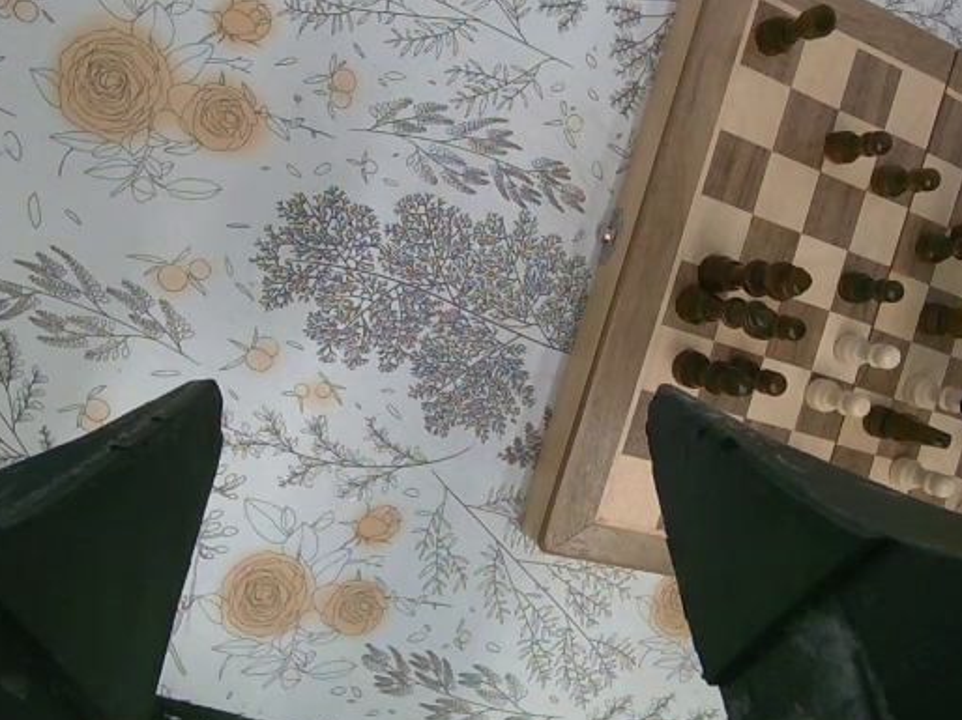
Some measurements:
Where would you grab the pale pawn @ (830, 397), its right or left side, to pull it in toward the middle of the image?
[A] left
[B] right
A

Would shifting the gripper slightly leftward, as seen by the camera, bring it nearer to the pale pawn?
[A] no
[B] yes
A

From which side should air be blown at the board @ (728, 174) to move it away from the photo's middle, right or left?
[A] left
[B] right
A

